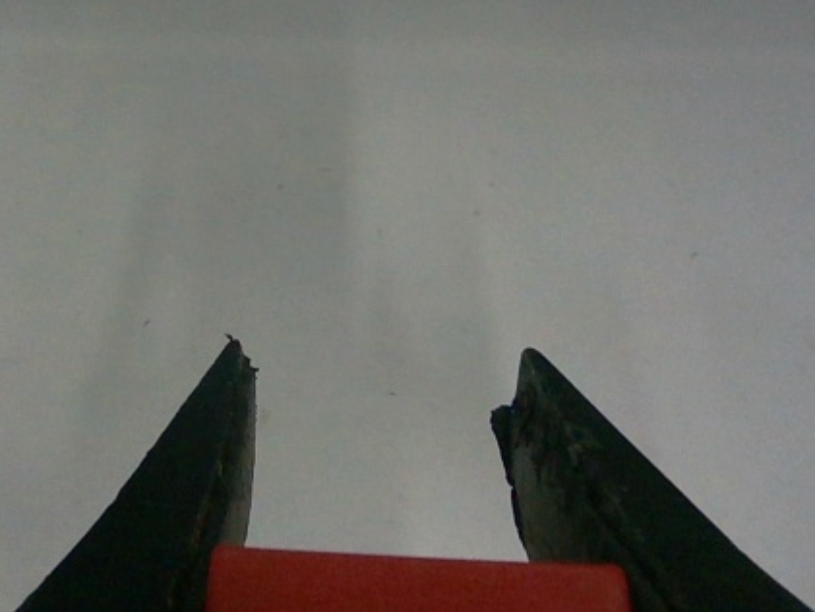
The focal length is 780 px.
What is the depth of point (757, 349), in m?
0.224
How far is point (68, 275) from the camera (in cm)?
24.3
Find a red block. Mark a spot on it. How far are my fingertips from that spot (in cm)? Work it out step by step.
Where the fingertips would meet: pixel (379, 374), depth ≈ 10.1 cm
Red block: pixel (270, 597), depth ≈ 6.3 cm
Ahead = object depth - fingertip depth = 6.3 - 10.1 = -3.8 cm
Right of the fingertips ≈ -1.2 cm
Down from the fingertips ≈ 1.0 cm
Straight-line distance = √(ahead² + right² + down²) = √((-3.8)² + (-1.2)² + 1.0²) = 4.1 cm
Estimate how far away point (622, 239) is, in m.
0.248
